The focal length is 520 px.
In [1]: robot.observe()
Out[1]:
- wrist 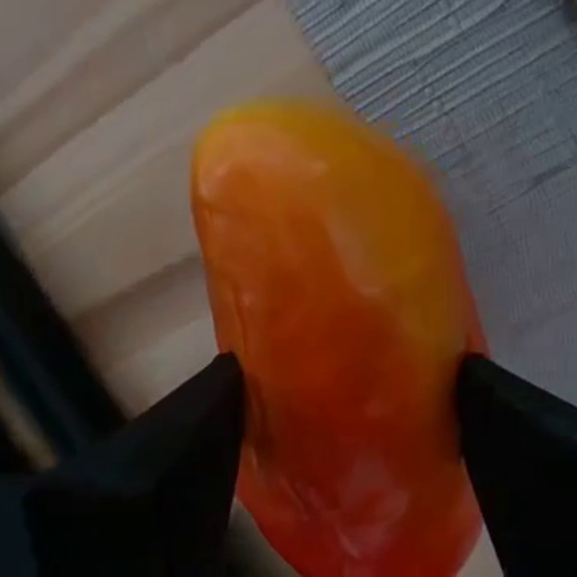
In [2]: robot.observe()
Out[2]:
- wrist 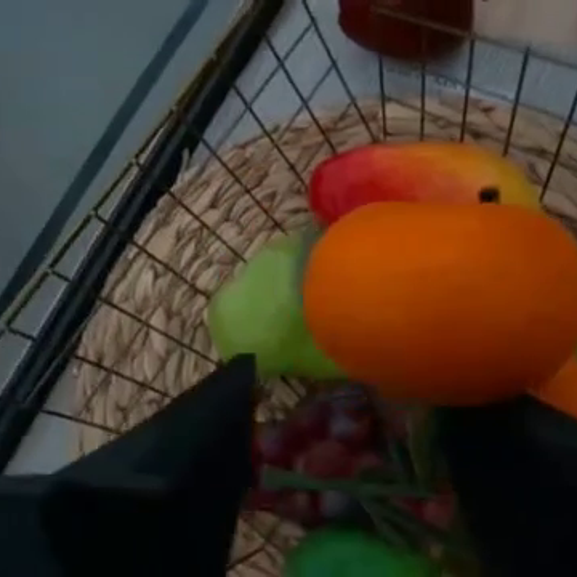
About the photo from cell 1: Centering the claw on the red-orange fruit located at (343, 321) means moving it 0.3 centimeters left and 1.8 centimeters up.
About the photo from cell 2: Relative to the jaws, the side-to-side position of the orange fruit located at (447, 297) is 0.8 centimeters right.
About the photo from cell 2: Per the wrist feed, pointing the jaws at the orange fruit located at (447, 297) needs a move up.
